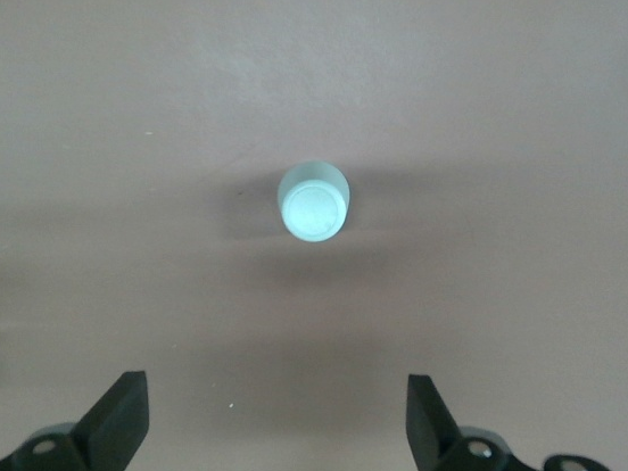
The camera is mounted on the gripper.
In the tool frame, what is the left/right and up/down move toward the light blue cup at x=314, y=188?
right: 16 mm, up: 66 mm
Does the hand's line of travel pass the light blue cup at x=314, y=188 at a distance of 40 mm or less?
no
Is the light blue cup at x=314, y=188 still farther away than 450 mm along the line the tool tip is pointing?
no
